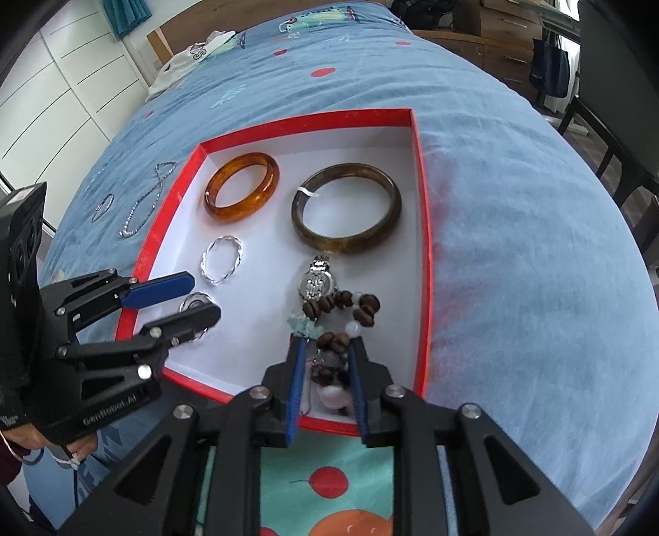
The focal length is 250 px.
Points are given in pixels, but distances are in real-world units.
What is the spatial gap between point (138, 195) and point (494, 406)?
16.95 inches

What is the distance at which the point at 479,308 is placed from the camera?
0.373 ft

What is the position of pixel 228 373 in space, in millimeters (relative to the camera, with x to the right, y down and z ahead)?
(-60, 59, 140)

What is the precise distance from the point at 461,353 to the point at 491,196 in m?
0.108

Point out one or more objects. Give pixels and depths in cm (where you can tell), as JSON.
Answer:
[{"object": "brown beaded bracelet", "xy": [366, 307]}, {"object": "white garment", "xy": [193, 54]}, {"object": "thin bangle", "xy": [103, 205]}, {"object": "silver watch", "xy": [317, 280], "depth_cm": 14.7}]

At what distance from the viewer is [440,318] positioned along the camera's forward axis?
4.64 inches

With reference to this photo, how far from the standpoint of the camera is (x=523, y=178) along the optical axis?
13.9 centimetres

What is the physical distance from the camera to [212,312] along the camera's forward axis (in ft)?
0.479

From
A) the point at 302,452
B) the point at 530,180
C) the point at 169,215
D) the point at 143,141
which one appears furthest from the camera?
the point at 143,141

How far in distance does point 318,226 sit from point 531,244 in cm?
14.1

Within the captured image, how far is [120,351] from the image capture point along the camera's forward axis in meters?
0.090

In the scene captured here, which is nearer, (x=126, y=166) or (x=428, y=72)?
(x=428, y=72)

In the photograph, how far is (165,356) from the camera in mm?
108

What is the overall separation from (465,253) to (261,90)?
422mm

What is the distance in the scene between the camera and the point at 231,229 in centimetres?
19.1

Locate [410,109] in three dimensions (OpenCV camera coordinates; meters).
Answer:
(0.061, -0.123, 0.148)

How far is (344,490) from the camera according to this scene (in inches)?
3.61

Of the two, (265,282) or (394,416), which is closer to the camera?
(394,416)
